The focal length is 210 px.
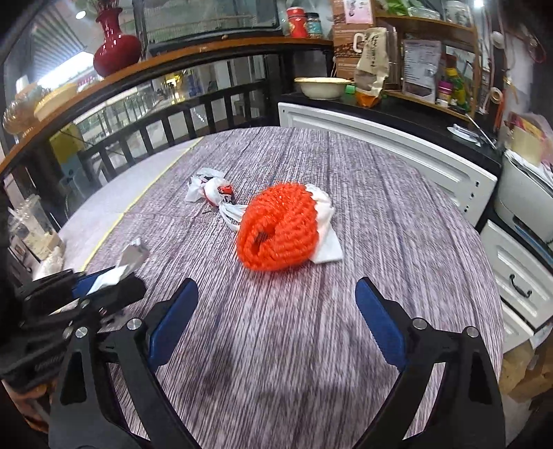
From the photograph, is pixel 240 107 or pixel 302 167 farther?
pixel 240 107

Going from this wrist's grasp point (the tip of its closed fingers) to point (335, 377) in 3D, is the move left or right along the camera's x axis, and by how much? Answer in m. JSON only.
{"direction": "right", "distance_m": 0.041}

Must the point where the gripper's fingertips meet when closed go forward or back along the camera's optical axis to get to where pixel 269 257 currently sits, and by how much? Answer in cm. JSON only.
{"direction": "forward", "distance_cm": 4.5}

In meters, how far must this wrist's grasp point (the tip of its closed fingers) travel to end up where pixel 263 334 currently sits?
0.060

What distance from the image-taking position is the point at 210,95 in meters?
1.117

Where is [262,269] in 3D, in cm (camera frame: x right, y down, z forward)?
(-1.2, 3.8, 17.7)

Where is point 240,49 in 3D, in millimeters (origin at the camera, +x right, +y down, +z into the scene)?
(-140, -663, 598)

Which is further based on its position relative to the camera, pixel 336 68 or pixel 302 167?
pixel 336 68

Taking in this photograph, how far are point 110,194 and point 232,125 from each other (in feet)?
3.695

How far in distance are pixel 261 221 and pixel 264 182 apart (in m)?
0.150

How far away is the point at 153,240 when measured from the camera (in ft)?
0.823

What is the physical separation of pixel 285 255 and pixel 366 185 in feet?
0.608

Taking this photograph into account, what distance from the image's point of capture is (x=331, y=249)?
0.649 feet

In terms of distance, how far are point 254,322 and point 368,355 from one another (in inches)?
3.82

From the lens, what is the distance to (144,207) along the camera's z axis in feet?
1.030

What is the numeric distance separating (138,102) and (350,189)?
1286 mm

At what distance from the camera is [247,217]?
18.7 centimetres

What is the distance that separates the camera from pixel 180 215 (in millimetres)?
282

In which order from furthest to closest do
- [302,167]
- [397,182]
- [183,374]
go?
[302,167] > [397,182] > [183,374]

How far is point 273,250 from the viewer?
174mm

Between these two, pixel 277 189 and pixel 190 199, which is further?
pixel 190 199

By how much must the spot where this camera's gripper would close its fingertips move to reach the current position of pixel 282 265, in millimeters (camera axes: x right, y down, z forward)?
(3, -2, 48)

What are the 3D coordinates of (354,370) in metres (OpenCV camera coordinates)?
(0.058, 0.109, 0.123)

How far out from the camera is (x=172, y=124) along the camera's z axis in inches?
42.75

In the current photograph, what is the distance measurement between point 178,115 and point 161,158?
2.744ft

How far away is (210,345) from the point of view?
0.491 feet

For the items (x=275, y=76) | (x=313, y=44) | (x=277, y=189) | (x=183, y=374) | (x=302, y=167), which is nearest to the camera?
(x=183, y=374)
